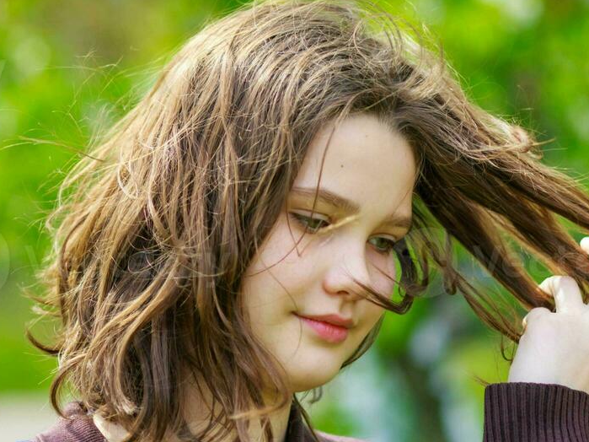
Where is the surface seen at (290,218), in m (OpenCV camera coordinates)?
(0.00, 0.00, 1.45)

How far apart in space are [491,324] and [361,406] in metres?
2.21

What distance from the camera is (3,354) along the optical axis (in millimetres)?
15766

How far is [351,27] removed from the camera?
1616 millimetres

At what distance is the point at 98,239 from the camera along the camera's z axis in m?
1.56

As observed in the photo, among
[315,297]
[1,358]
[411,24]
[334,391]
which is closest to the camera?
[315,297]

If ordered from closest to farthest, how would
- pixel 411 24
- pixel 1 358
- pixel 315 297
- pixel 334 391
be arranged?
pixel 315 297, pixel 411 24, pixel 334 391, pixel 1 358

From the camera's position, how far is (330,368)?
1468 millimetres

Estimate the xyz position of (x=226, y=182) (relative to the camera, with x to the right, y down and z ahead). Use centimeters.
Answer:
(-7, -4, 144)

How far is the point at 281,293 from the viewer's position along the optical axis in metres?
1.45

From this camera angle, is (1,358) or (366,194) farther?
(1,358)

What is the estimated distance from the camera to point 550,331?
1495 millimetres

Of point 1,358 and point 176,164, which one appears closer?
point 176,164

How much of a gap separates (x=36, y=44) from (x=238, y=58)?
2.16 metres

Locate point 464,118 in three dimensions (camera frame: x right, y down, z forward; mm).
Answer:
(204, -122, 1593)

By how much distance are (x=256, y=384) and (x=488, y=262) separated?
0.37 metres

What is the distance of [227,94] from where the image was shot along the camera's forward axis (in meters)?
1.50

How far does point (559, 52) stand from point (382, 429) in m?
1.22

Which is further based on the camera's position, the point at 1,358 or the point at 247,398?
the point at 1,358

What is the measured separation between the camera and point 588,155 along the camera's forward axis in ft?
10.9

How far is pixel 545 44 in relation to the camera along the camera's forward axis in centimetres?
329

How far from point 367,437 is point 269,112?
239 cm

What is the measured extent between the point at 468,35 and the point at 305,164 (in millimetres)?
1697
